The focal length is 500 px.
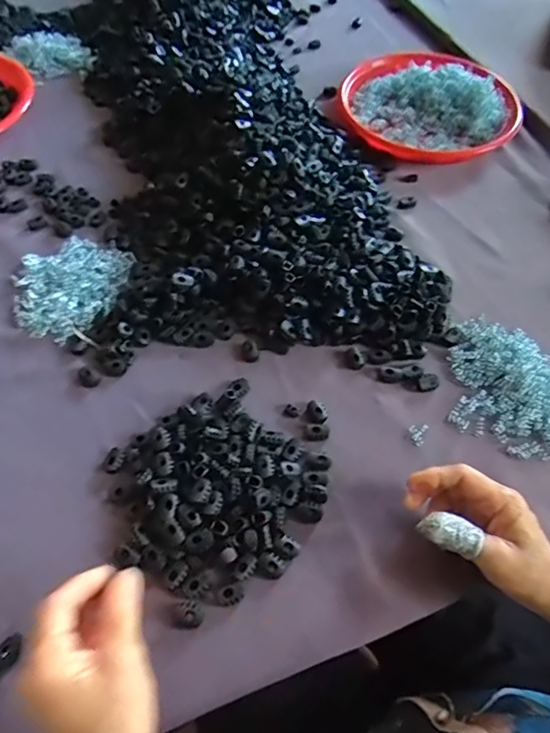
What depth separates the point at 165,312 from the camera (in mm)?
523

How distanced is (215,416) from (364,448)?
0.458ft

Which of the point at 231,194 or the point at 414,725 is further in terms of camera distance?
the point at 231,194

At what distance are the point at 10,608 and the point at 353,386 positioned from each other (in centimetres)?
34.2

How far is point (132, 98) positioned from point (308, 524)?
0.642 meters

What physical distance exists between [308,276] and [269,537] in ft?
0.858

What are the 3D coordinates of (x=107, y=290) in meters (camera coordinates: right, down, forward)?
(-0.186, -0.085, 0.552)

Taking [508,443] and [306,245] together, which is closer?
[508,443]

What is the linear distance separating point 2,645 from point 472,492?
36.5 centimetres

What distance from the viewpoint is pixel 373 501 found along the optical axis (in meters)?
0.433

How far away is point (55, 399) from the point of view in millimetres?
497

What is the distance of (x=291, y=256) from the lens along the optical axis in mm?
536

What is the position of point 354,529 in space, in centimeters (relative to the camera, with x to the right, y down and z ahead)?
(6.7, 13.6, 42.1)

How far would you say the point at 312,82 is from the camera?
78.7cm

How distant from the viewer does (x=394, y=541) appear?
416 millimetres

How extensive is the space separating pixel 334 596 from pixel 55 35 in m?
0.955

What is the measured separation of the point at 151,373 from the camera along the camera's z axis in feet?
1.646

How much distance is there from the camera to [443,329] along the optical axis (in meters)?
0.518

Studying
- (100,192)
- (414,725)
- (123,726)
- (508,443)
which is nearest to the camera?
(123,726)

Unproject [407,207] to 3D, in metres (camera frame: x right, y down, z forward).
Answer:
(0.168, -0.201, 0.622)

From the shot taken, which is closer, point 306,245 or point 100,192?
point 306,245

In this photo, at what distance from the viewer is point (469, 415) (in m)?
0.475

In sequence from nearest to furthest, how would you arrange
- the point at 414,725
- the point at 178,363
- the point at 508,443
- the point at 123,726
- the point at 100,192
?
the point at 123,726 → the point at 414,725 → the point at 508,443 → the point at 178,363 → the point at 100,192
